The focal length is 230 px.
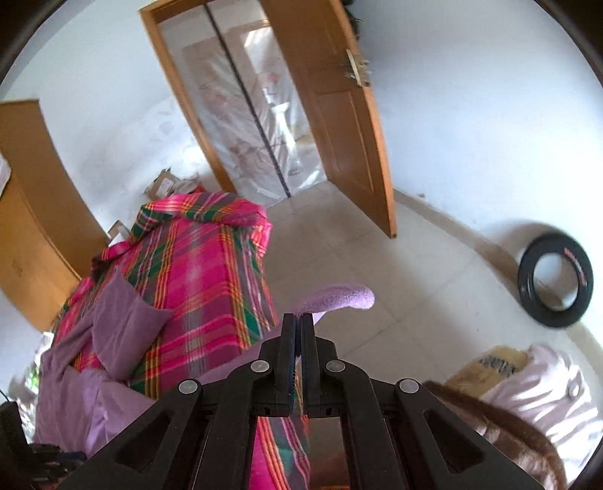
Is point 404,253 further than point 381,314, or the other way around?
point 404,253

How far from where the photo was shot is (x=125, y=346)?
22.3 centimetres

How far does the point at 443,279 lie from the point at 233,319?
0.995 metres

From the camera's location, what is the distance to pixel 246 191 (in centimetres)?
183.3

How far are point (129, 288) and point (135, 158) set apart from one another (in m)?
1.314

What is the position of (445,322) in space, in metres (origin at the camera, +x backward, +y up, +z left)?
(-0.788, -0.258, -0.587)

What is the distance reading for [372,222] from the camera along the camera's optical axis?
139.0 centimetres

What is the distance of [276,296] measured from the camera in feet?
4.002

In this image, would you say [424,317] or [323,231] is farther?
[323,231]

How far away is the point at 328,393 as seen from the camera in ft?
0.223

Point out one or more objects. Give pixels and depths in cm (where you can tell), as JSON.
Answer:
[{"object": "wooden wardrobe", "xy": [34, 211]}, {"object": "open wooden door", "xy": [338, 124], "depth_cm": 115.7}, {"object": "black tyre", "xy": [553, 279]}, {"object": "purple garment", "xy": [335, 298]}]

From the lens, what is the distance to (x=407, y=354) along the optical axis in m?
0.763

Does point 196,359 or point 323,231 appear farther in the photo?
point 323,231

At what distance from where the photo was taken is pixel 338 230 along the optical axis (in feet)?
4.749

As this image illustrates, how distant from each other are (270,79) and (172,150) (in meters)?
0.926

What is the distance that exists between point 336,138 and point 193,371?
1445 mm

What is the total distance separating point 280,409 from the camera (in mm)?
63

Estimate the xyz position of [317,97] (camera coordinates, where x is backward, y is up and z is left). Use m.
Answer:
(-1.206, 1.017, -0.105)
